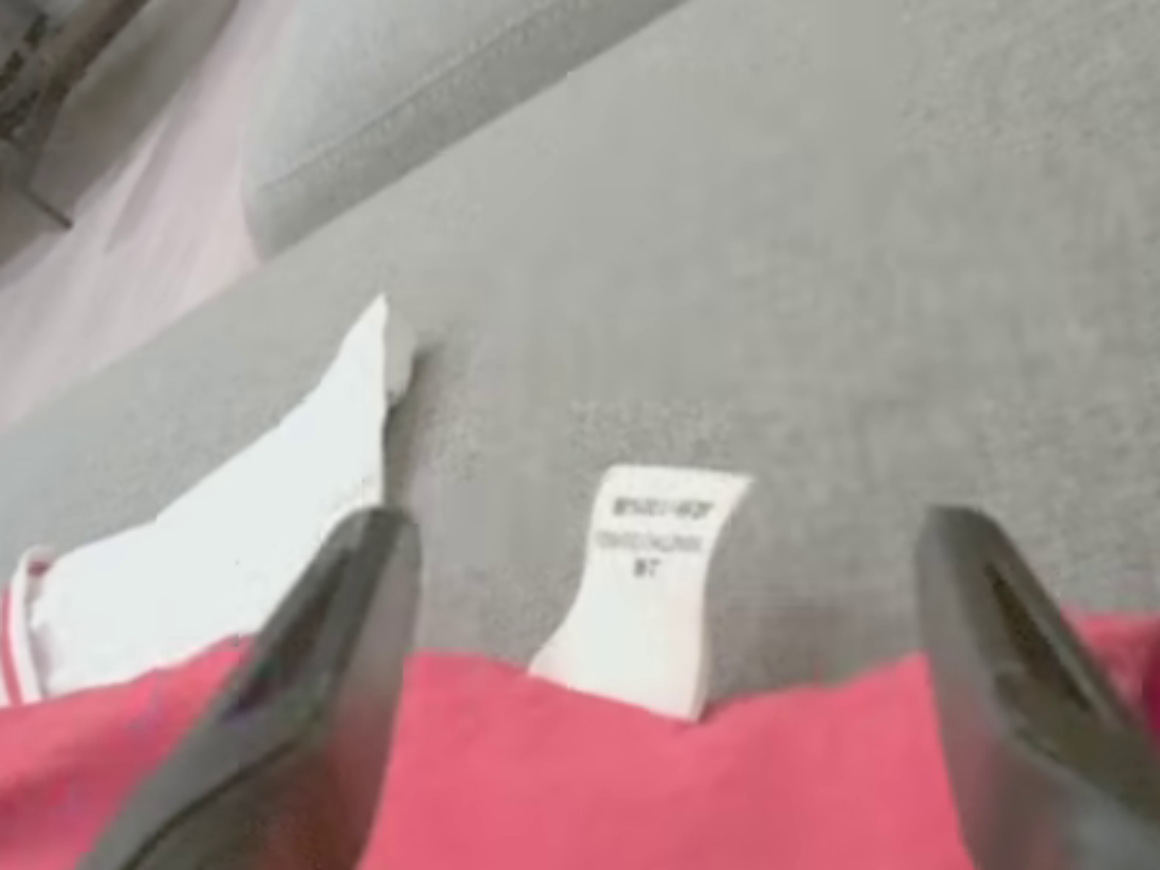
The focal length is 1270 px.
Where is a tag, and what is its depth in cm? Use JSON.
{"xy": [653, 581], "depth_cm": 15.9}
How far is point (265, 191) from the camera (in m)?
0.588
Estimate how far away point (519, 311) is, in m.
0.269
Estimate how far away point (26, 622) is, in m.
0.299
